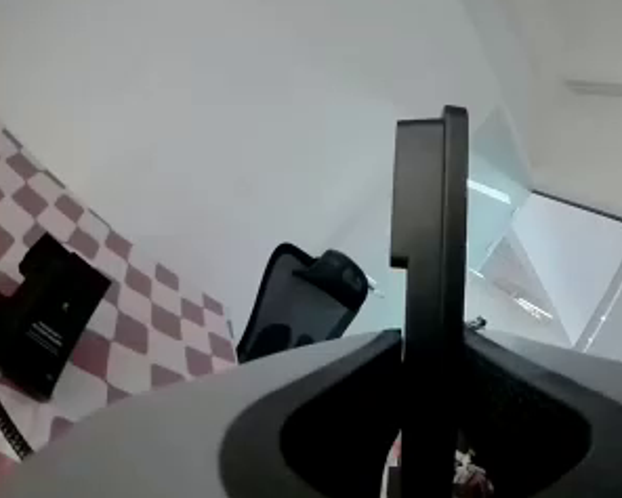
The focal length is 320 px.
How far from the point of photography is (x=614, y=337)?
1.198m

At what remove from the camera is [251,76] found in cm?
119.0

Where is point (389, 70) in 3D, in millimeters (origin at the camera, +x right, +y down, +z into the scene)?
(331, -843, 1320)

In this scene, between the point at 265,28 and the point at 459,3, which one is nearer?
the point at 265,28

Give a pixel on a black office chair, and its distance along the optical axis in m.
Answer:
[307,295], 1.299 m

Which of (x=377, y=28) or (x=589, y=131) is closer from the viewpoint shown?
(x=377, y=28)

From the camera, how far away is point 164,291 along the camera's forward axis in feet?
2.531

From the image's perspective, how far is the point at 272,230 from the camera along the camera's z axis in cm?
150.4

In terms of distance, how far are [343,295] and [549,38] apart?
2.357 m

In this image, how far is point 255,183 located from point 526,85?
1995mm

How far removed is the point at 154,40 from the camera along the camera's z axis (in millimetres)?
1040

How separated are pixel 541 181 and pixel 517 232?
0.508 meters

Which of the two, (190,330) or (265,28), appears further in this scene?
(265,28)

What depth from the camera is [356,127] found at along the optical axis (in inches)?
55.31

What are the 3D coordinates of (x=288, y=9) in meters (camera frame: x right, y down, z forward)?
(-0.155, -0.943, 1.100)

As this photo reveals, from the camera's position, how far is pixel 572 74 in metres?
1.676

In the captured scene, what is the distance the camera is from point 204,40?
1086mm

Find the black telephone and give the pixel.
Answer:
[38,309]

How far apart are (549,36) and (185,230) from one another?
8.776ft
